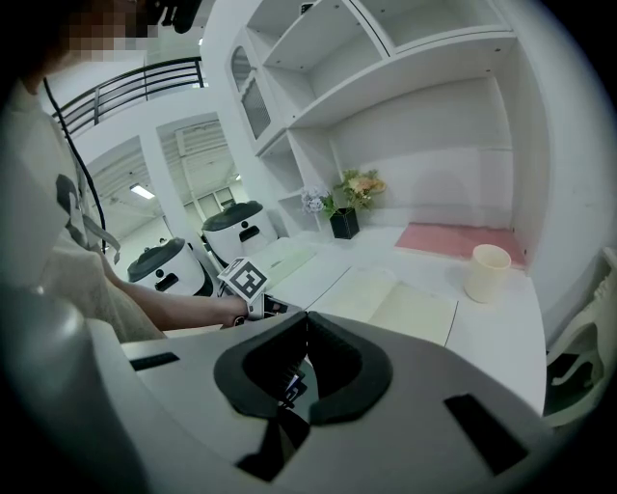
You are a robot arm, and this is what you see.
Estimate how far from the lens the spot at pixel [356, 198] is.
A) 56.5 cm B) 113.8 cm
A
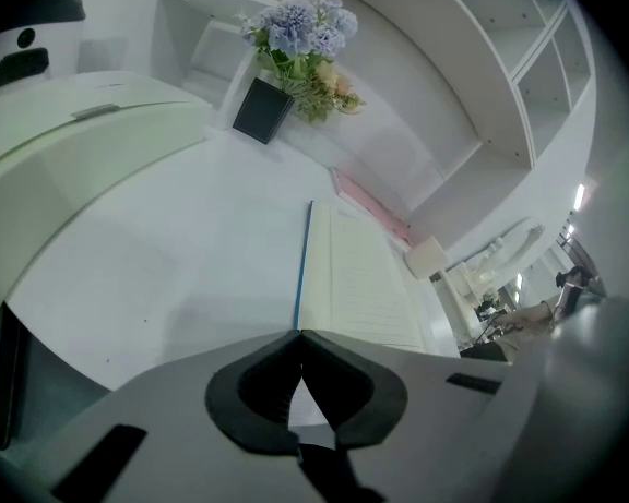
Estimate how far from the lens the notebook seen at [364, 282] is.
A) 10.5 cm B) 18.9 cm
B
